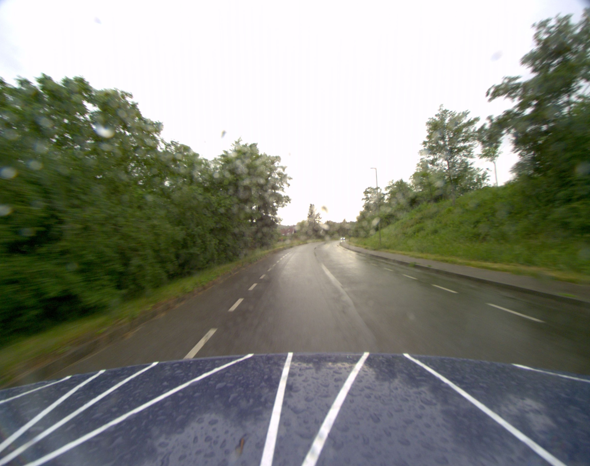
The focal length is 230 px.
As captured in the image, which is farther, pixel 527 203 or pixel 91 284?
pixel 527 203

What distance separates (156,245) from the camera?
18.9 ft

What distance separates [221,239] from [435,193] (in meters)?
27.0

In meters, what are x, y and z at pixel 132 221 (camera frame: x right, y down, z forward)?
(-4.66, -0.33, 6.36)

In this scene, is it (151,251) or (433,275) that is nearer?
(151,251)

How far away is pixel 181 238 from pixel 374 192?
44.4 meters

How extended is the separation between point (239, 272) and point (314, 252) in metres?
14.9

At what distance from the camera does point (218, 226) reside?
1182cm

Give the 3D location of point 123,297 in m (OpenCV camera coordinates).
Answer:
(-3.96, 1.48, 5.06)

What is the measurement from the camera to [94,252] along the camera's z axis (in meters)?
4.27

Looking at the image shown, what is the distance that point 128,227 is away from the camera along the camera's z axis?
5937mm

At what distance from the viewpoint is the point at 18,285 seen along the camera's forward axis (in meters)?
3.42

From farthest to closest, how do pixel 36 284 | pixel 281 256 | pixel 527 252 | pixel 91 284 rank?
pixel 281 256
pixel 527 252
pixel 91 284
pixel 36 284

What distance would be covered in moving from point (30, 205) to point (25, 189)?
3.35ft

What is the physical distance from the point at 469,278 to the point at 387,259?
22.8 feet

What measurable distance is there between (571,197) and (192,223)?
47.4 ft

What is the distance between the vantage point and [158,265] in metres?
6.37

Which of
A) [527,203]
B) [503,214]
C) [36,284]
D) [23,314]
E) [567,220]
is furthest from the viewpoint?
[503,214]

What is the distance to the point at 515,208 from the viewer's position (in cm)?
1333

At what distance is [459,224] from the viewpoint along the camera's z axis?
15.3 m

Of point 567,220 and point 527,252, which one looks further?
point 527,252

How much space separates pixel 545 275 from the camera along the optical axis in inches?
289

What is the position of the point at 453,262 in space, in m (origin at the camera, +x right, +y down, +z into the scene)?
(7.41, 1.38, 10.63)
